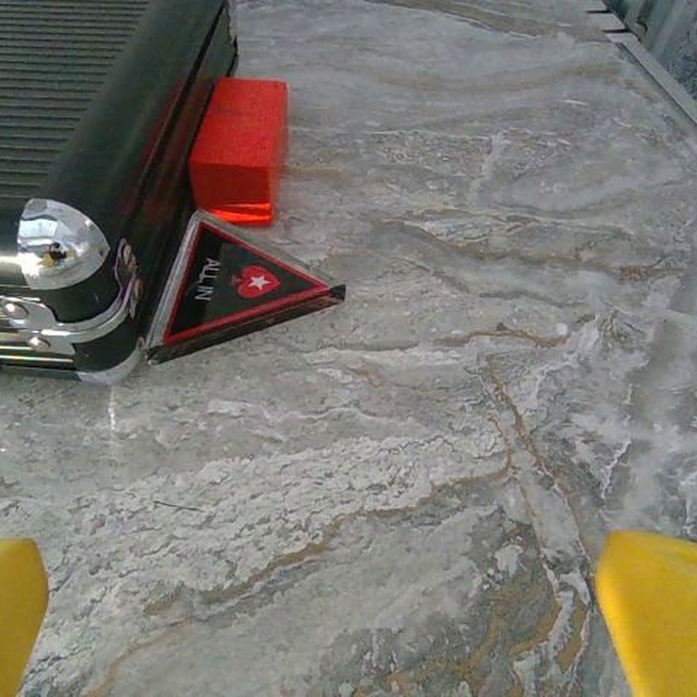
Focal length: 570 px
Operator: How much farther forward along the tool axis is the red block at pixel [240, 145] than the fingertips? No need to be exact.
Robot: Still 15 cm.
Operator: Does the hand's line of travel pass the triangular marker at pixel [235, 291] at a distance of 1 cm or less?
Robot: No
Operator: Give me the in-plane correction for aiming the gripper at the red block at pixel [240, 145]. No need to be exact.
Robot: About 3 cm to the left and 5 cm up.
